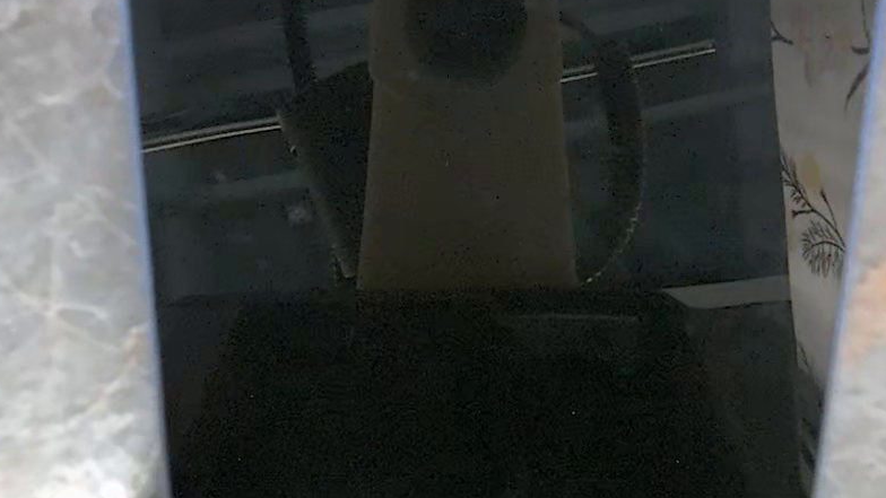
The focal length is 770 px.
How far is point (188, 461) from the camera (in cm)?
9.0
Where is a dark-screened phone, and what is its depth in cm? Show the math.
Pixel: (485, 155)
Edge pixels: (155, 283), (793, 283)
Span in the image = 793 - 155 = 638 px
Physical span ~ 7.2 cm
Distance = focal length * physical span / span in the image = 770 * 7.2 / 638 = 8.7 cm
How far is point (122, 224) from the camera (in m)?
0.086
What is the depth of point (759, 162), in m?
0.084
